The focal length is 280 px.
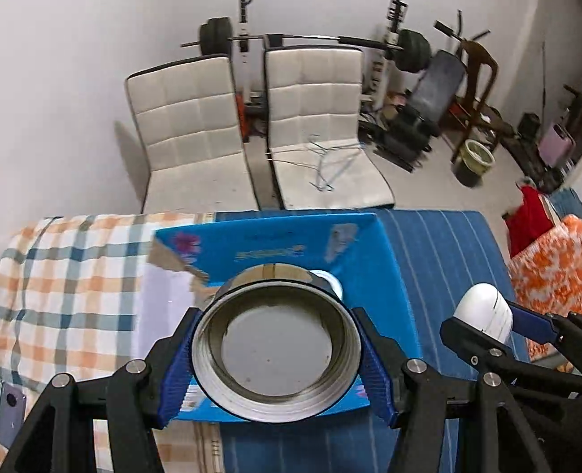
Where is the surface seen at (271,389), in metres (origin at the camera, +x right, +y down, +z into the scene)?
(-0.007, 0.060, 0.095)

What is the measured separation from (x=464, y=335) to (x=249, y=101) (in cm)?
200.2

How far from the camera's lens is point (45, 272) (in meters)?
0.39

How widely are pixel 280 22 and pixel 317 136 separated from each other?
3.807 feet

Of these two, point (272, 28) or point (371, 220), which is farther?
point (272, 28)

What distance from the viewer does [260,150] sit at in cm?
167.4

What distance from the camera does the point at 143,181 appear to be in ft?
3.98

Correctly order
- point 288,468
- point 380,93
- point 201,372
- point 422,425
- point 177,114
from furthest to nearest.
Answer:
1. point 380,93
2. point 177,114
3. point 288,468
4. point 201,372
5. point 422,425

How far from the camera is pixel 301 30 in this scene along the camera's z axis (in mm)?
1558

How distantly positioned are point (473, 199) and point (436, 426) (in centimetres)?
197.7

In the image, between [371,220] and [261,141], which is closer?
[371,220]

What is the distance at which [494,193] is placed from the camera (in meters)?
1.64

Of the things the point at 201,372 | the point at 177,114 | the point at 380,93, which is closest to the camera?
the point at 201,372

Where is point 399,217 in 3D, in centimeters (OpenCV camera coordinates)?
(21.9, -3.9, 52.4)

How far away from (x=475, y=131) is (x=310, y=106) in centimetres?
209.2

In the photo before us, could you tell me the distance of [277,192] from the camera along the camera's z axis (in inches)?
37.37

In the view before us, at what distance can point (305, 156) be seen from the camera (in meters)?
1.05

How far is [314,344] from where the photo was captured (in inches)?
3.84

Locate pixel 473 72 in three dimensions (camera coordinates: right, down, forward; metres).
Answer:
(1.234, -1.081, 1.284)

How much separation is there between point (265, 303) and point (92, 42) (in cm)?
113.2

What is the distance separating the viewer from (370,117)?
192.2cm

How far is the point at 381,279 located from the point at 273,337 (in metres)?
0.29

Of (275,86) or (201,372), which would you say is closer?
(201,372)
